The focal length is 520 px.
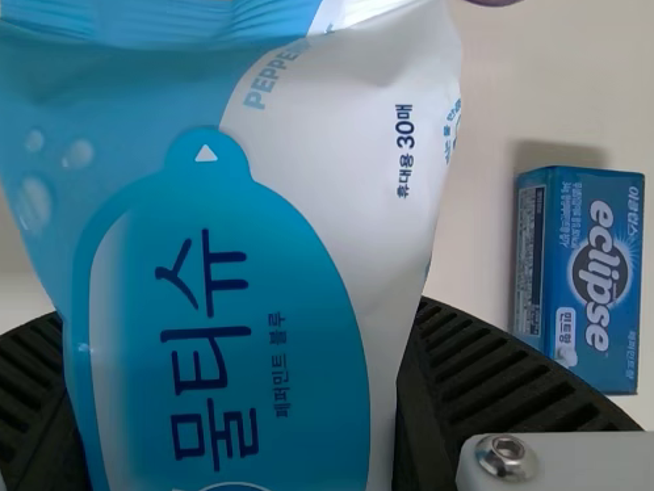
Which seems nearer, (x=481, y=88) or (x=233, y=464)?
(x=233, y=464)

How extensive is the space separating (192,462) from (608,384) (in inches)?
6.21

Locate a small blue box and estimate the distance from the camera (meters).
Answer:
(579, 280), 0.178 meters

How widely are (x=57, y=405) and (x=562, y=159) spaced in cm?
19.0

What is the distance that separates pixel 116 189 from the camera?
0.07 meters

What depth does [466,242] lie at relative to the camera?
191 mm

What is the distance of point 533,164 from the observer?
19.8cm

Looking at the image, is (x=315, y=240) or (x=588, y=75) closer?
(x=315, y=240)

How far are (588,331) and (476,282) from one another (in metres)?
0.04

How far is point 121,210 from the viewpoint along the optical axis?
0.07 meters

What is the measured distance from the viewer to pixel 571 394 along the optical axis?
8.1 centimetres

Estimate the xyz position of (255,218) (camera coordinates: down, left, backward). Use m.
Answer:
(-0.004, 0.010, -0.070)

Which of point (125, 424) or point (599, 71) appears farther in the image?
point (599, 71)

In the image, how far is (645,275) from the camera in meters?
0.21

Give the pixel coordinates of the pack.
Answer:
[226,272]

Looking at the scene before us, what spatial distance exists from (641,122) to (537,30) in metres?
0.06

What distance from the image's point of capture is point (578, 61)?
204 millimetres

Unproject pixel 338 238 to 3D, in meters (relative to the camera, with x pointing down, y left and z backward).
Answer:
(-0.001, -0.001, -0.073)

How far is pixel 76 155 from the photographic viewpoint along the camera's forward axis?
0.219 ft
